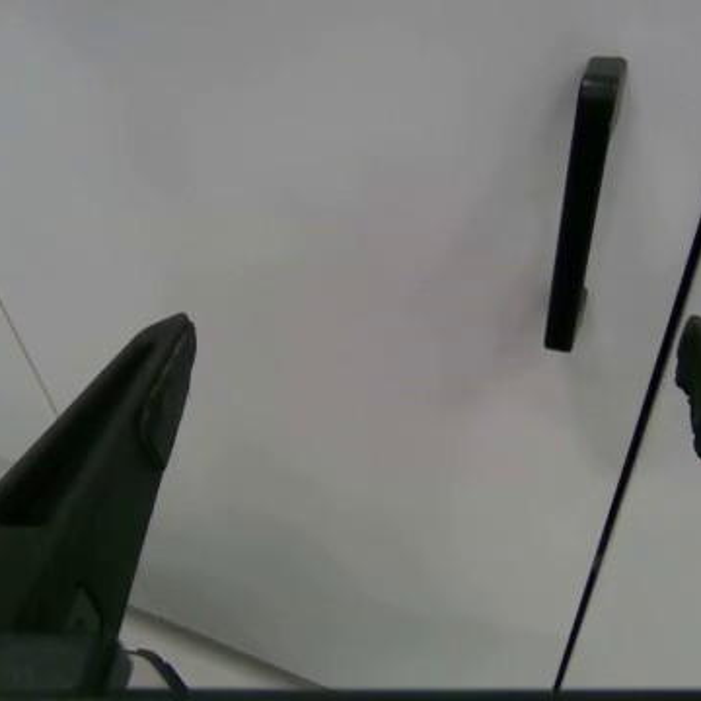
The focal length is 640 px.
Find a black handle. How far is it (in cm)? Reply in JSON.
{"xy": [604, 74], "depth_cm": 18.0}
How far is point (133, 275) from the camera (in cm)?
34.3
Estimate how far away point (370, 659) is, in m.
0.53
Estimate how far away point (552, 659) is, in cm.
42.4
